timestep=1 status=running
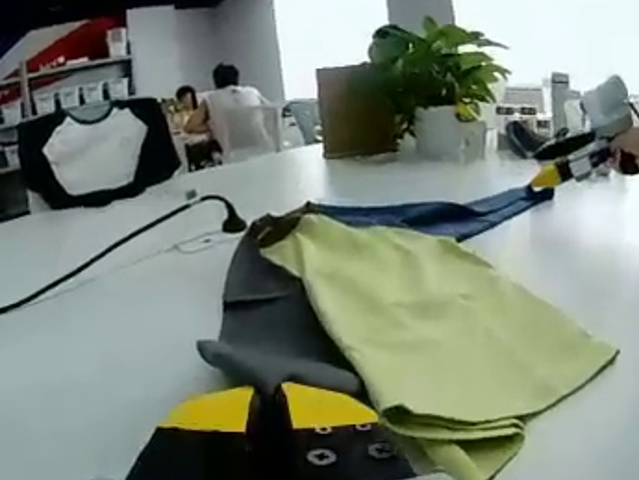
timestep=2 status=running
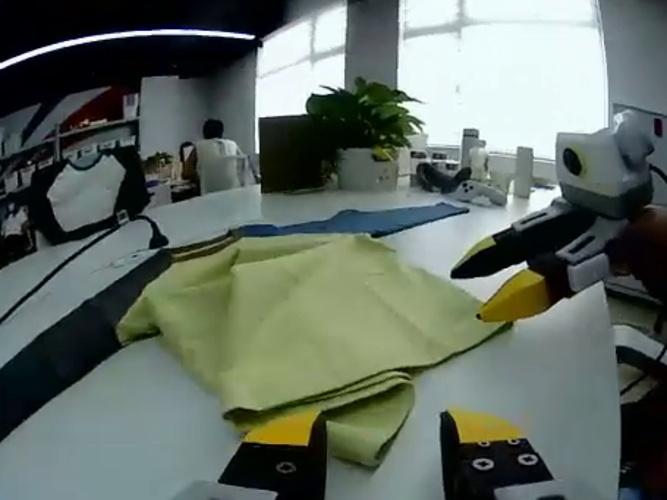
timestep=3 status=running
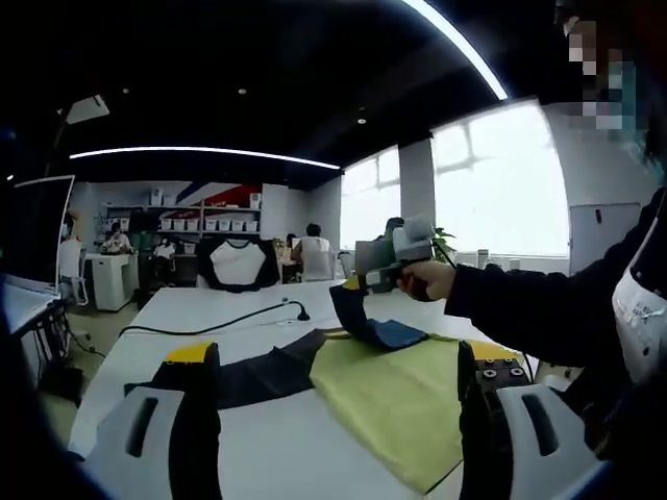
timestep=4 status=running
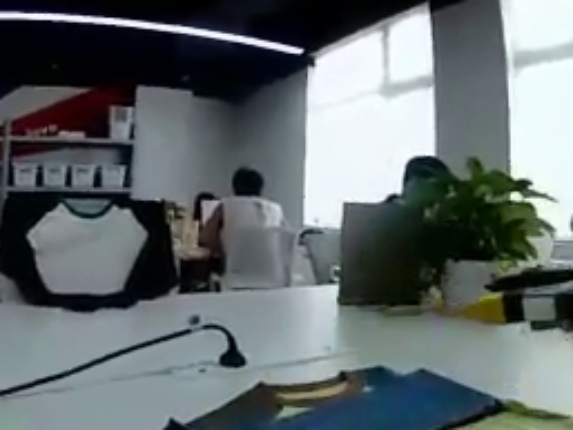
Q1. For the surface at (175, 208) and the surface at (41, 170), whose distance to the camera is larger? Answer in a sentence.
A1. Comparing the surface at (175, 208) with the surface at (41, 170), the object at greater depth is the surface at (41, 170).

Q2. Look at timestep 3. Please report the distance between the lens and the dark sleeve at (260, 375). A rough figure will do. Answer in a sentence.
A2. The distance from the camera to the dark sleeve at (260, 375) comes out to 308 mm.

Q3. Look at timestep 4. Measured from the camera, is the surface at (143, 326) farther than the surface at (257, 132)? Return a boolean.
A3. false

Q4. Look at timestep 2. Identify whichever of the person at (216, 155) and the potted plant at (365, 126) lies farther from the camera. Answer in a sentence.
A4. Of the person at (216, 155) and the potted plant at (365, 126), the one sitting further away is the person.

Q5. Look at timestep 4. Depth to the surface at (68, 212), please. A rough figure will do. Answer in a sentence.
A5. From where the picture was taken, the surface at (68, 212) is about 1151 mm away.

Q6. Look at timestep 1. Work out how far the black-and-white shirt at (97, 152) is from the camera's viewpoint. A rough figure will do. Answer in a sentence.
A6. The black-and-white shirt at (97, 152) lies at roughly 959 mm from the camera.

